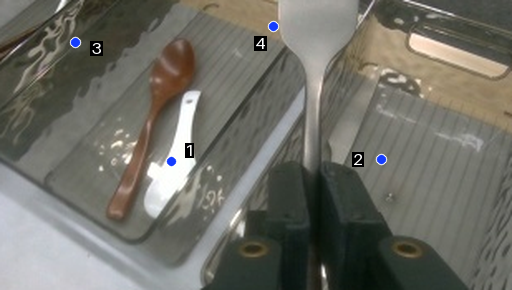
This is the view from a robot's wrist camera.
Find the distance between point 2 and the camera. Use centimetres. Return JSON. {"answer_cm": 29.7}
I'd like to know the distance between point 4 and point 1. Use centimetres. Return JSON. {"answer_cm": 17.9}
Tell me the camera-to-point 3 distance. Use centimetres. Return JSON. {"answer_cm": 33.0}
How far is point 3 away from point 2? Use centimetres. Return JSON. {"answer_cm": 28.5}
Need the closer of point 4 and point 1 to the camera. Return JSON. {"answer": "point 1"}
